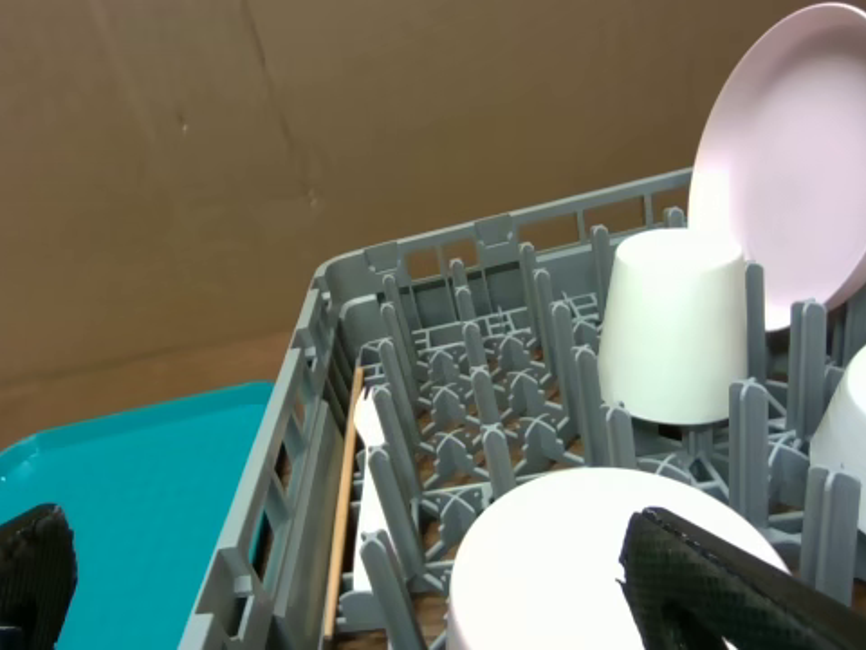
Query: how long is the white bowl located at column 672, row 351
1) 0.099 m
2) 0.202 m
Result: 1
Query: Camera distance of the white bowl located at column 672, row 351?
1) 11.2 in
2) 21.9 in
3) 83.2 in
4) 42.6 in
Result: 1
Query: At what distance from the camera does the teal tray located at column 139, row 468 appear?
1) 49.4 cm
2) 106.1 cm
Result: 1
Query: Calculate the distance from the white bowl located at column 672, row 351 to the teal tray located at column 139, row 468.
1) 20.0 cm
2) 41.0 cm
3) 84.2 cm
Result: 2
